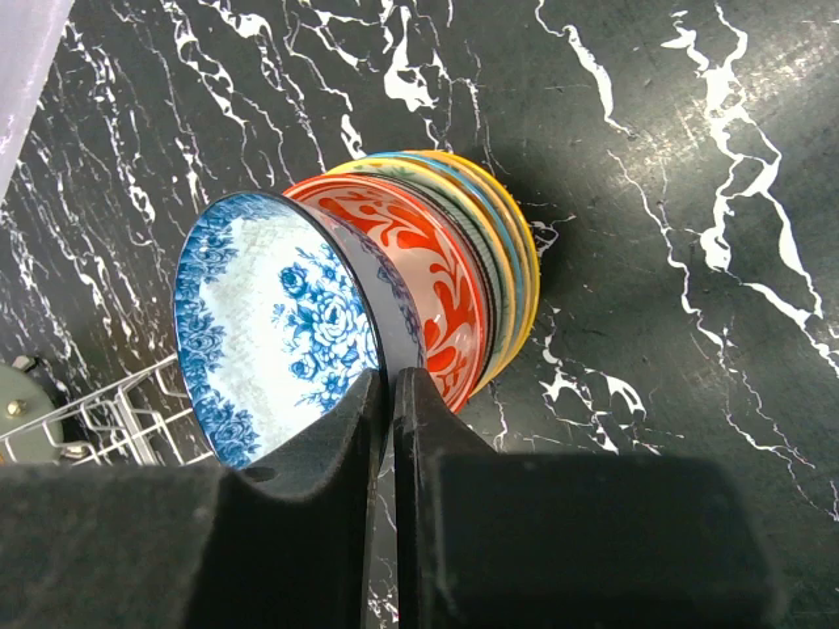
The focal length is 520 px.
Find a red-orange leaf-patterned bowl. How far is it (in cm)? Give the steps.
Position in the image: (438, 269)
Opposite edges: (340, 175), (484, 360)
Size in the image = sqrt((484 - 340)^2 + (360 - 175)^2) = 234 px
Physical size: about 8.9 cm
Depth = focal length * physical size / size in the image = 520 * 8.9 / 234 = 19.8 cm
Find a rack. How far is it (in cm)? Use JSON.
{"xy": [138, 419], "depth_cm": 61.0}
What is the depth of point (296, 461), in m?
0.078
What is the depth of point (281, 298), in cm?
21.1
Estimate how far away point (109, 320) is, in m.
0.587
